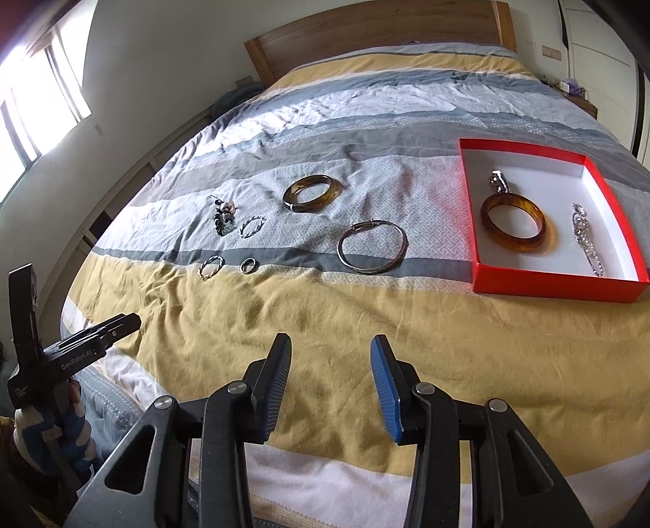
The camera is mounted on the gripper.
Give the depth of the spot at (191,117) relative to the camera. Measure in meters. Approx. 1.413 m.
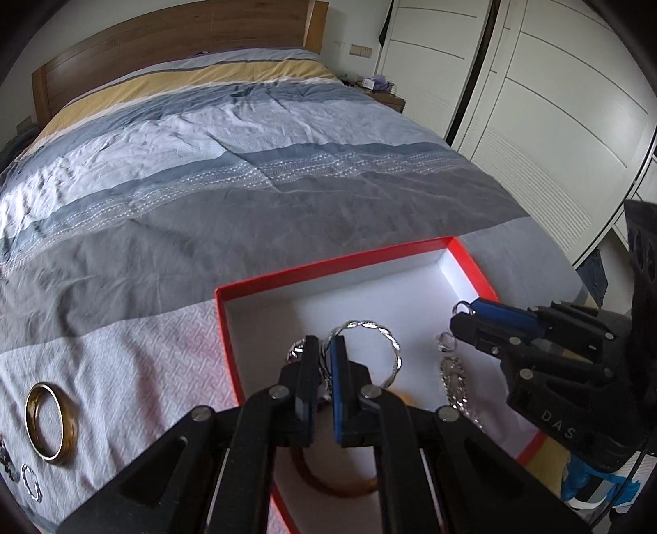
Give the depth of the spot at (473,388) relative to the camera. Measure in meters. Approx. 0.168 m.
